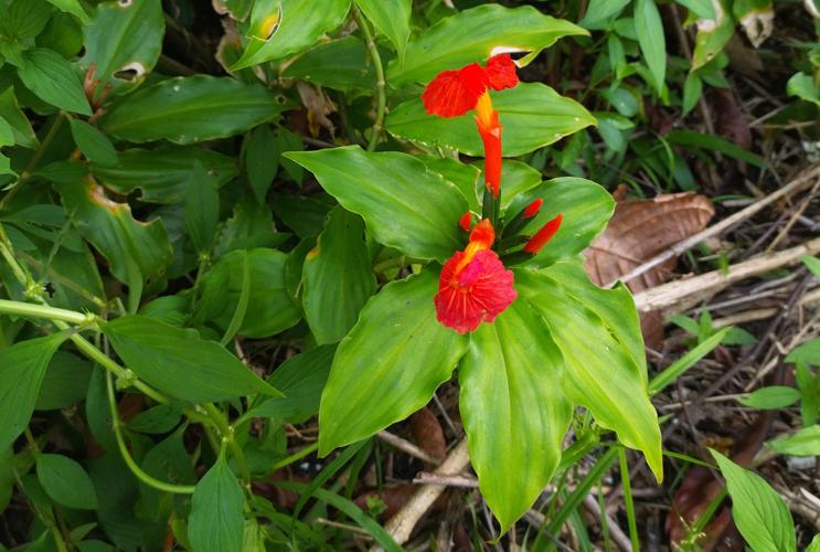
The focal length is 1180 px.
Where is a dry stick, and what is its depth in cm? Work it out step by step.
Position in the image: (426, 496)
Opposite edges: (376, 549), (466, 439)
Size in the image = sqrt((466 - 376)^2 + (549 - 439)^2) = 142 px
Physical size ≈ 9.3 cm
Distance from the camera = focal length * physical size / size in the image = 1180 * 9.3 / 142 = 77.3 cm
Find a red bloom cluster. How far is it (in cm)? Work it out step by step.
Position in the image: (474, 284)
Opposite edges: (459, 332), (491, 224)
Size in the image = sqrt((491 - 459)^2 + (332 - 224)^2) = 113 px
Physical size ≈ 5.6 cm
Distance from the camera = focal length * physical size / size in the image = 1180 * 5.6 / 113 = 58.5 cm
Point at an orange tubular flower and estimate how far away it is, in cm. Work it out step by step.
Position in the image: (477, 98)
Opposite edges: (466, 66), (497, 197)
Size in the image = sqrt((497 - 466)^2 + (197 - 66)^2) = 135 px
Physical size ≈ 7.1 cm
Distance from the camera = focal length * physical size / size in the image = 1180 * 7.1 / 135 = 62.1 cm
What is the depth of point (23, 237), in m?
0.69
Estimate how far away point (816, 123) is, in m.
1.00
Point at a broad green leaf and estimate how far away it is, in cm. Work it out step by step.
Position in the image: (513, 410)
Opposite edges: (513, 304), (513, 522)
Size in the image = 522 - 304 = 218 px
Physical size ≈ 11.5 cm
Distance from the camera = focal length * physical size / size in the image = 1180 * 11.5 / 218 = 62.2 cm
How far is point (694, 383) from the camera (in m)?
0.90
